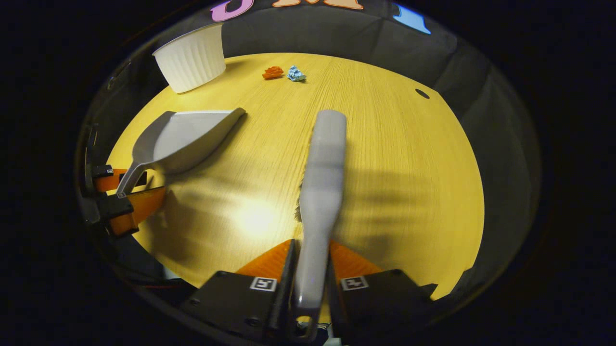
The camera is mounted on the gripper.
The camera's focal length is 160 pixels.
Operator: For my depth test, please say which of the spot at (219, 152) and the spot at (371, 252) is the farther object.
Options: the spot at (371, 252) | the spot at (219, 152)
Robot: the spot at (219, 152)
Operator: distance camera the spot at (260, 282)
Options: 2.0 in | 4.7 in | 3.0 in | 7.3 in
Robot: 3.0 in
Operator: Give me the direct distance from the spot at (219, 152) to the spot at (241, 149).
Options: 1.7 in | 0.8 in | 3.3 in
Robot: 1.7 in
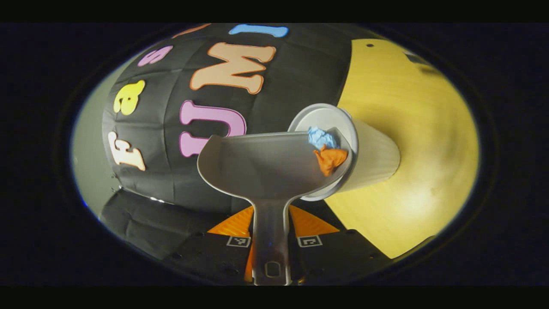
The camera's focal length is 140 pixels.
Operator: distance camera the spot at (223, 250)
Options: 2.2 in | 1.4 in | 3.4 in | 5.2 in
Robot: 2.2 in
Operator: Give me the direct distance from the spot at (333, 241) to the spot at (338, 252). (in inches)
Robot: 0.4 in.
